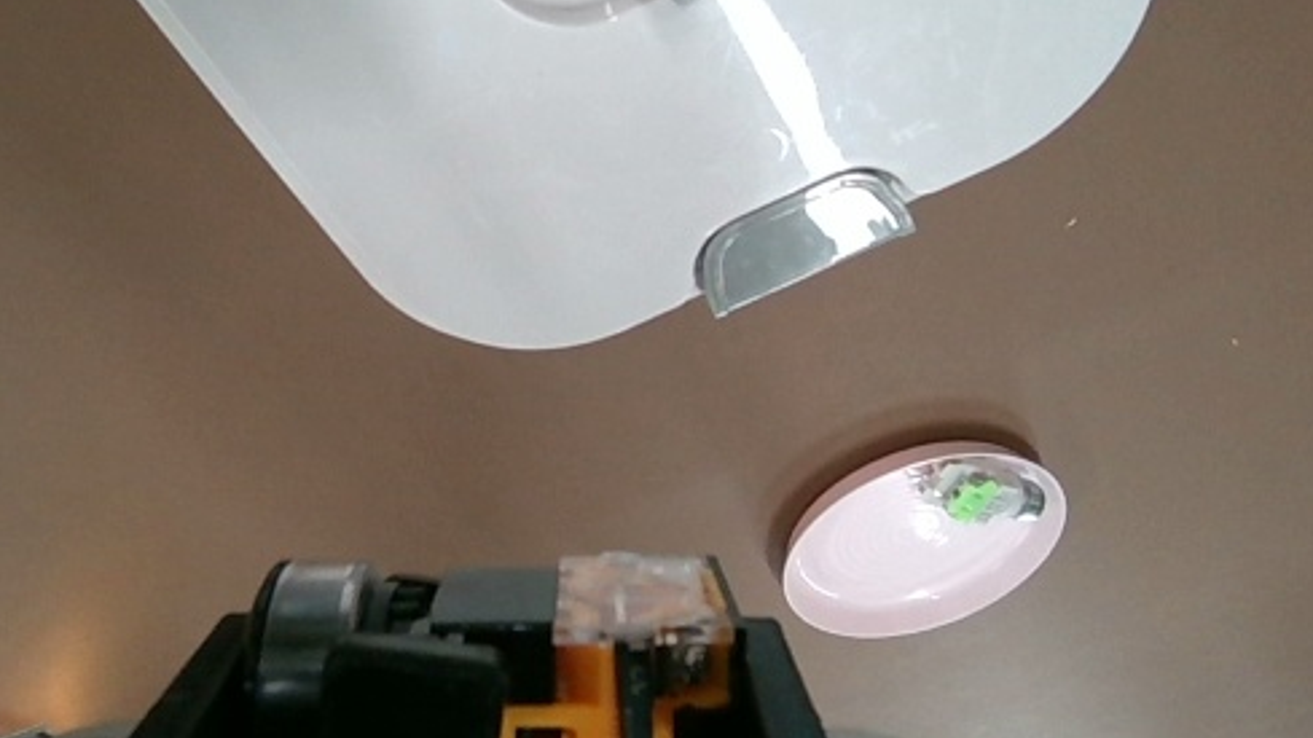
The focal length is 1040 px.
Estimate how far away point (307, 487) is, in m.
0.567
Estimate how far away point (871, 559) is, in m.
0.668
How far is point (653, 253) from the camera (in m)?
0.304
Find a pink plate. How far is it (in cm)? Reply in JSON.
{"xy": [892, 556], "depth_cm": 67.1}
